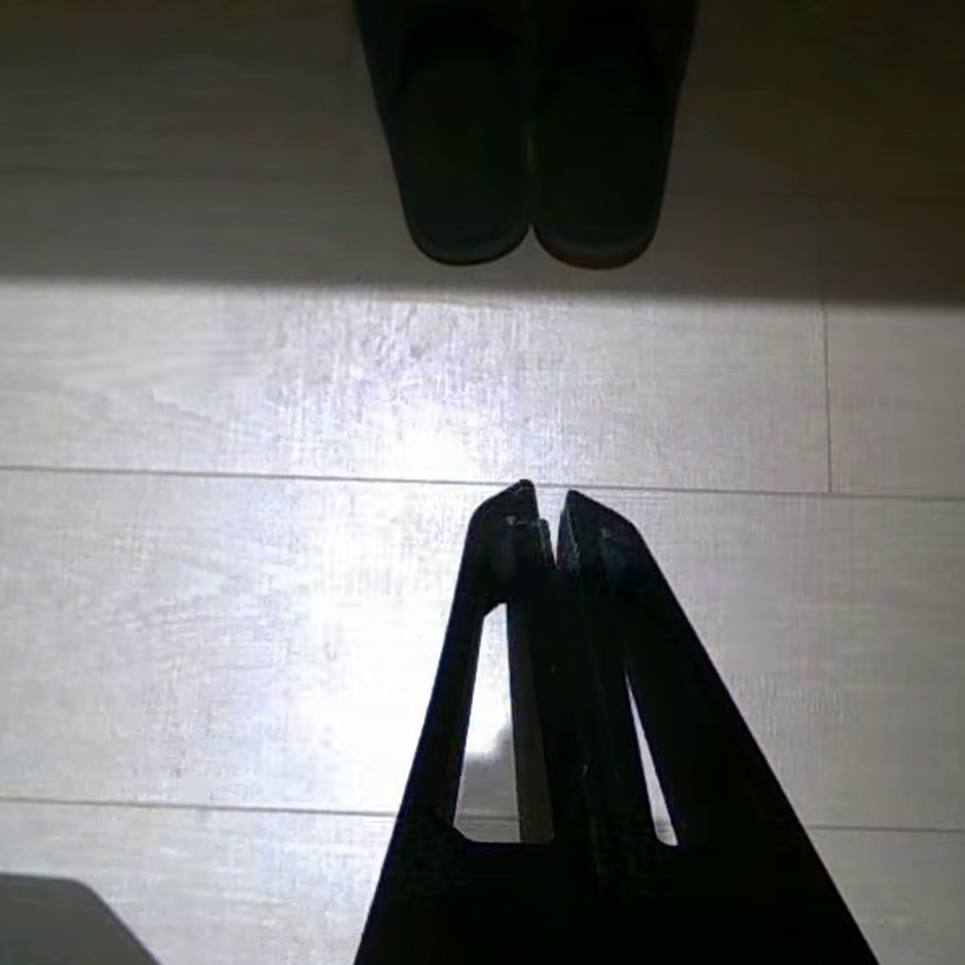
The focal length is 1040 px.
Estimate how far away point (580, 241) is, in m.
0.631
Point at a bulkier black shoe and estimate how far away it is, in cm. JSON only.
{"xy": [441, 21], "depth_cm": 62.5}
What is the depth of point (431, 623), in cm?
62.0
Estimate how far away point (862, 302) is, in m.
0.649
